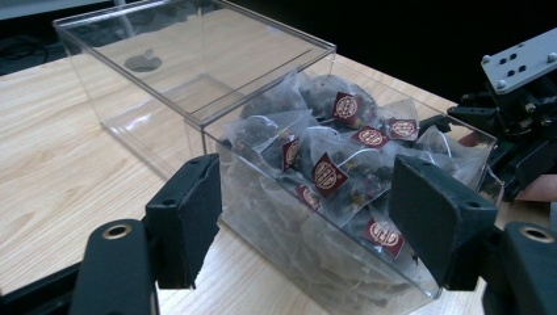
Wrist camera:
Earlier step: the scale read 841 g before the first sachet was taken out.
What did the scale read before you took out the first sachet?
The scale read 841 g before the first sachet was taken out.
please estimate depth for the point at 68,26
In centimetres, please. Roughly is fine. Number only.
23
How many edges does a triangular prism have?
Nine edges
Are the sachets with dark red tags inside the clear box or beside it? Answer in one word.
Inside
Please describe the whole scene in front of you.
A clear plastic box sits on a light wood-grain surface, and its open section is filled with translucent sachets that look like tea bags with dark red tags. Black gripper fingers are in the foreground, and another dark mechanical gripper reaches in from the right. The background behind the surface is mostly dark.
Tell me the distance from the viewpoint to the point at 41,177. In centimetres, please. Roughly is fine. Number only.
26
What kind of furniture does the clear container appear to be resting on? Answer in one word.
Table
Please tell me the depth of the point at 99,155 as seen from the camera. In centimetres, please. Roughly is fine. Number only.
28
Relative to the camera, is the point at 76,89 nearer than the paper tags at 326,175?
Nope.
